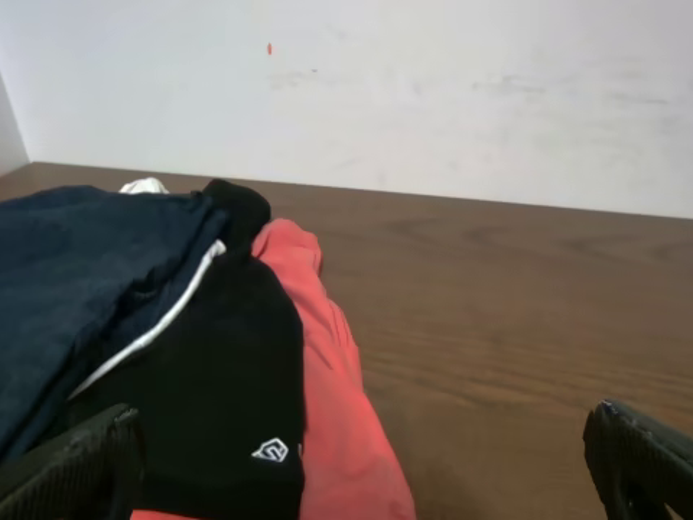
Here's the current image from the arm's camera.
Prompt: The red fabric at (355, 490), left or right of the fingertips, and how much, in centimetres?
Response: Left by 0.5 cm.

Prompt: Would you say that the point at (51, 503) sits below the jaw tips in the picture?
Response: Yes.

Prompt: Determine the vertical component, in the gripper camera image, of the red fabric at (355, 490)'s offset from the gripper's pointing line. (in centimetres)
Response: Down by 13.8 cm.

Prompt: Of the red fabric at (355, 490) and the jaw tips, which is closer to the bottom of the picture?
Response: The red fabric at (355, 490).

